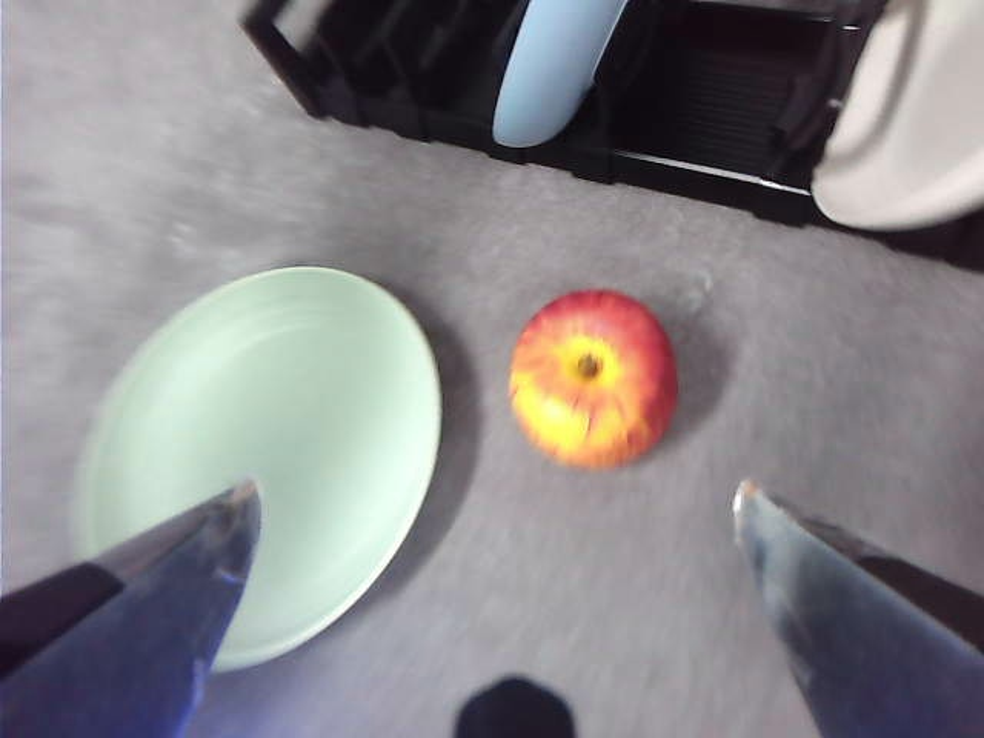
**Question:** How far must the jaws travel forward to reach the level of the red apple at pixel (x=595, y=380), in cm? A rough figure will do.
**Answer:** ~13 cm.

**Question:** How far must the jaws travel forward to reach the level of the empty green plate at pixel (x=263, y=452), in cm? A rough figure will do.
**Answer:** ~21 cm.

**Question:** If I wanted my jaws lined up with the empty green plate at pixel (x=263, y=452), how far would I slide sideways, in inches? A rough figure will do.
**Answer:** Left by 5 in.

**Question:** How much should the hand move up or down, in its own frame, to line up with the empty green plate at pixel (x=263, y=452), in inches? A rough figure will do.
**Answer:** Down by 4 in.

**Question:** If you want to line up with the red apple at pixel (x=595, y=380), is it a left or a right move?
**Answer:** Right.

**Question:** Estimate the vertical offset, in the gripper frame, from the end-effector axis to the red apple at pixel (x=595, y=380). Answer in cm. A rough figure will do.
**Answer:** Down by 3 cm.

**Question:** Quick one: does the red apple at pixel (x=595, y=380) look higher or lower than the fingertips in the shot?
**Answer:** Higher.

